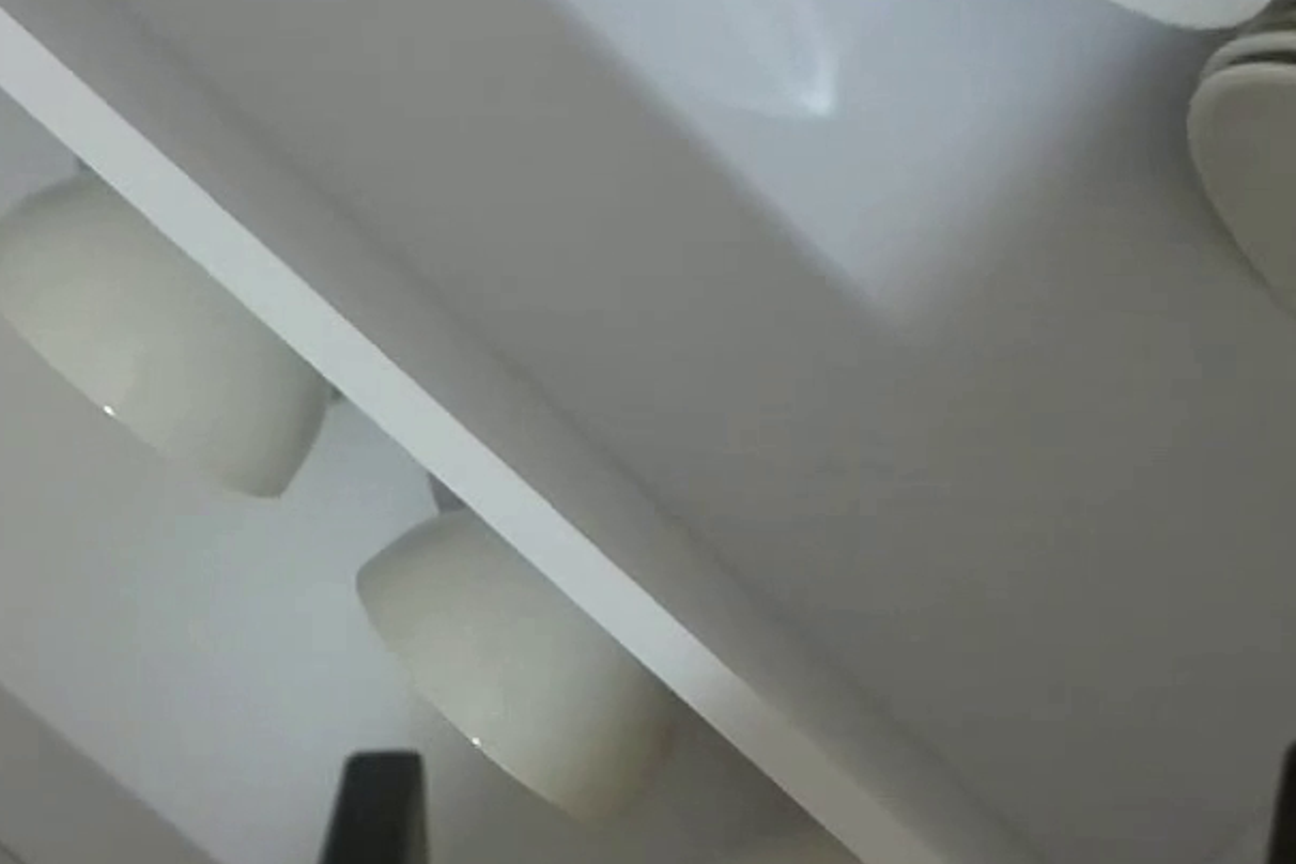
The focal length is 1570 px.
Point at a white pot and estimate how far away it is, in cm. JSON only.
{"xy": [137, 328], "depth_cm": 52.7}
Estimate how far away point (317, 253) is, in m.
0.510
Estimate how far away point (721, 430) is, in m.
0.673
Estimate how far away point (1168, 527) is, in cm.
67.0
